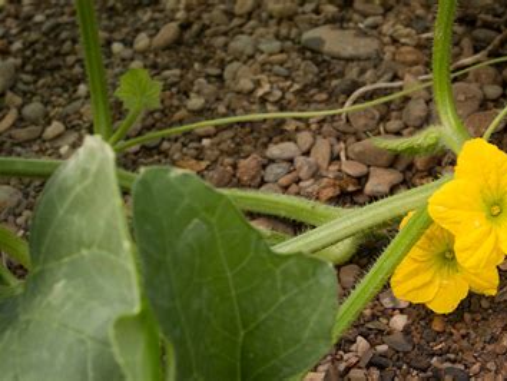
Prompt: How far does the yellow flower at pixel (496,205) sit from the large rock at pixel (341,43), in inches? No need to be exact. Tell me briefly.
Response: I'd say 7 inches.

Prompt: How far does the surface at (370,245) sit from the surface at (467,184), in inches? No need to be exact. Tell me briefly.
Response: I'd say 3 inches.

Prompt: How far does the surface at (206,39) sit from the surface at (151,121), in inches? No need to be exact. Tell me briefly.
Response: I'd say 2 inches.

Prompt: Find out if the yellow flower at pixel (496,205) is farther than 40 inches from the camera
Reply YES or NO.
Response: NO

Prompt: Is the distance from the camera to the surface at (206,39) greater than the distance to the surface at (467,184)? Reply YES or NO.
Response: YES

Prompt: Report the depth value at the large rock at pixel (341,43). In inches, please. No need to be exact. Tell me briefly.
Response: I'd say 26 inches.

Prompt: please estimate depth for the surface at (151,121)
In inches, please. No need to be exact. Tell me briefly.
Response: About 26 inches.

